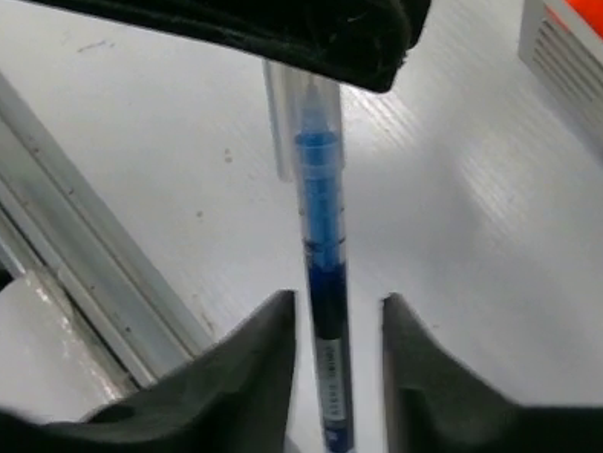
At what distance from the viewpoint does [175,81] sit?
1.306ft

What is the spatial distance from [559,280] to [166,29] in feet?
0.904

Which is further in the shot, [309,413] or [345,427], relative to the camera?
[309,413]

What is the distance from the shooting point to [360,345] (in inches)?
13.66

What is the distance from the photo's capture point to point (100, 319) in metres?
0.405

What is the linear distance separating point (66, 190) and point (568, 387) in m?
0.338

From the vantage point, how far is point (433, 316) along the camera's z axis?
0.335 metres

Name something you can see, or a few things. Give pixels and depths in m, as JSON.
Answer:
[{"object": "blue pen", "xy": [325, 279], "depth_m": 0.137}]

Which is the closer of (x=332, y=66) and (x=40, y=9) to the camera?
(x=332, y=66)

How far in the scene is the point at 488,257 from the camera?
1.075 feet

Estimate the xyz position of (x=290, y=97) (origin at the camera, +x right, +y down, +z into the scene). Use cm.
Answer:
(-0.2, -2.5, 11.9)

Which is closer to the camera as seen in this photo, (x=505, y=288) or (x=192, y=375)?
(x=192, y=375)

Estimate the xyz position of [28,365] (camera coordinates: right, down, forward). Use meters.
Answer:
(-0.177, 0.091, 0.408)

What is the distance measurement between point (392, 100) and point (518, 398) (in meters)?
0.184

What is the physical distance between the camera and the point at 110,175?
0.408 metres

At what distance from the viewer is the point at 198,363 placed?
100 millimetres

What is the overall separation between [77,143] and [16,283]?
0.333 feet

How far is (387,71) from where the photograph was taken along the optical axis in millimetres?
101
